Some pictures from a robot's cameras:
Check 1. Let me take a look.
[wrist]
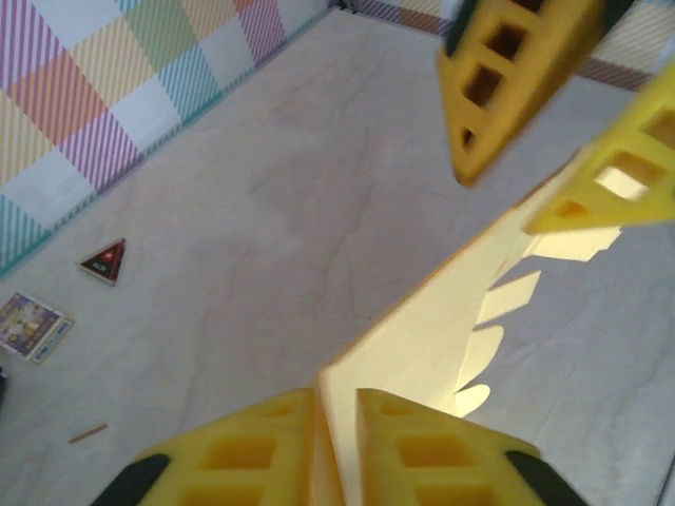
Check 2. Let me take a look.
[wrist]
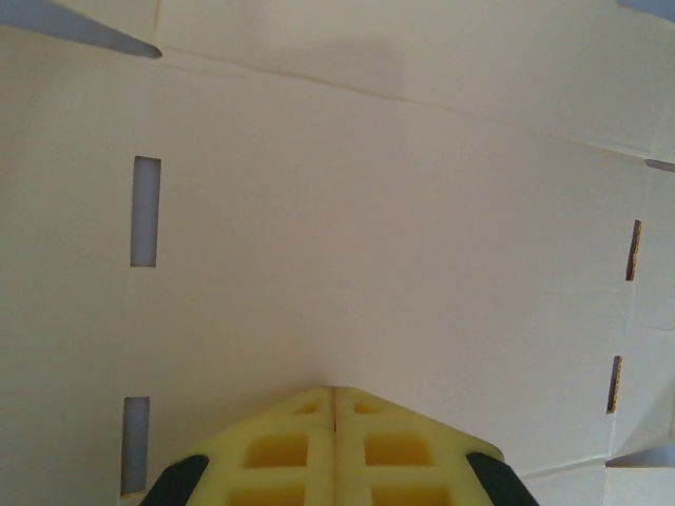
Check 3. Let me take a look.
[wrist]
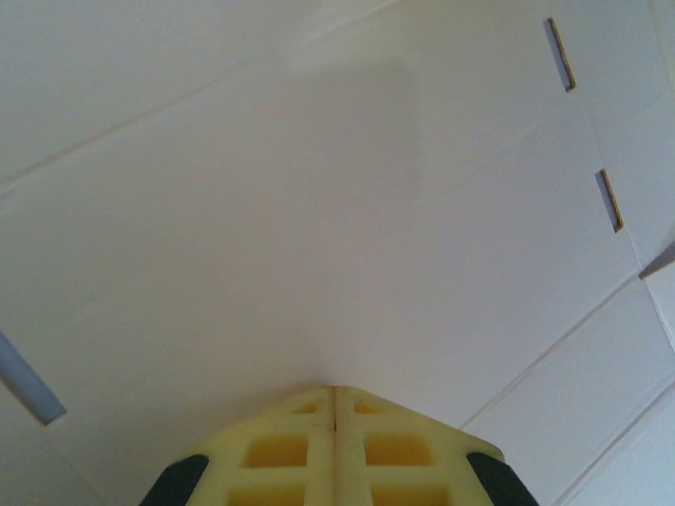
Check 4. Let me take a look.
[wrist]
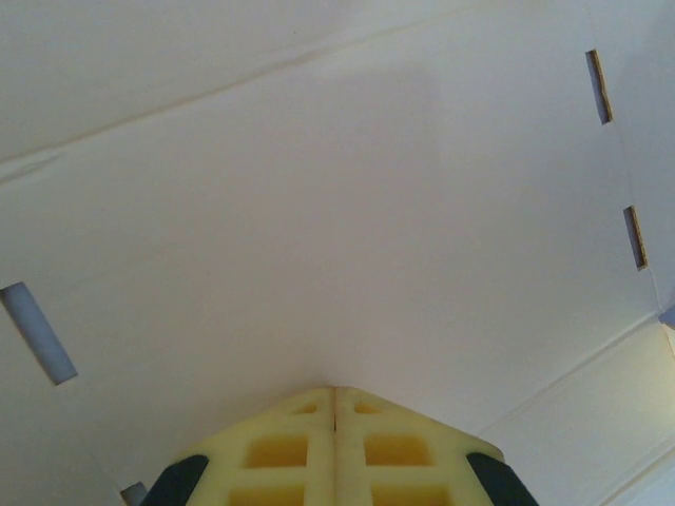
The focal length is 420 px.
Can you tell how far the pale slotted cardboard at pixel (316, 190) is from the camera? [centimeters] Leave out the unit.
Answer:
9
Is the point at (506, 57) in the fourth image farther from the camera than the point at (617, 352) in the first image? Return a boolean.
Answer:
False
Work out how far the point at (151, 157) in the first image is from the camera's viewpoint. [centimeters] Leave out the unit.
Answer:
65
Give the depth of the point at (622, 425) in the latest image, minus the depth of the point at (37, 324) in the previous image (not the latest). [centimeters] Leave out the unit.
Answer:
6
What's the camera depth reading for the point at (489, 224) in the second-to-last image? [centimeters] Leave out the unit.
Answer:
11
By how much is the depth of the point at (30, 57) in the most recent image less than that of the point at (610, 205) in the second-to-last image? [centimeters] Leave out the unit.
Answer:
6
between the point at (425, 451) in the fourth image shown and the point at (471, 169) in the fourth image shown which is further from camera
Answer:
point at (471, 169) in the fourth image shown
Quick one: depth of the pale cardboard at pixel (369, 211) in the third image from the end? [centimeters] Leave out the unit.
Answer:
10
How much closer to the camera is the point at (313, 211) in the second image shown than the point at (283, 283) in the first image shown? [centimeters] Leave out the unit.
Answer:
39
